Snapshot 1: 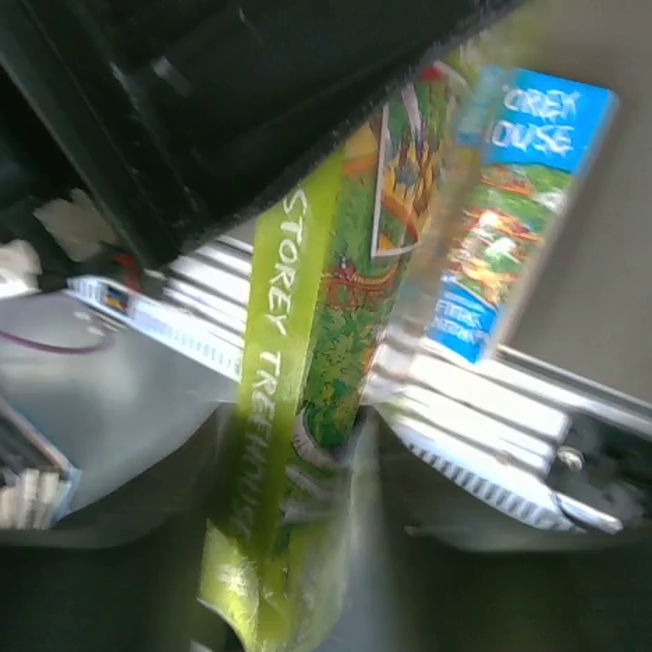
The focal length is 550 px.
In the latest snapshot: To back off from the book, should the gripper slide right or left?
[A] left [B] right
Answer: [A]
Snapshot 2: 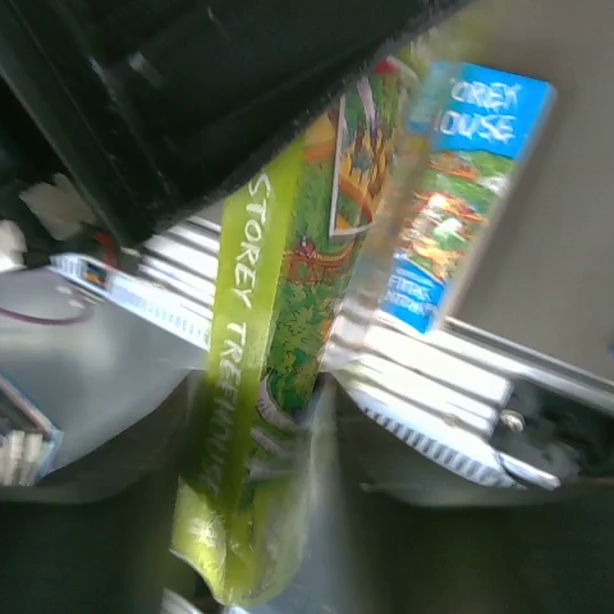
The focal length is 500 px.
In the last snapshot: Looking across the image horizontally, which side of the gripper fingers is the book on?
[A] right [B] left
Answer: [A]
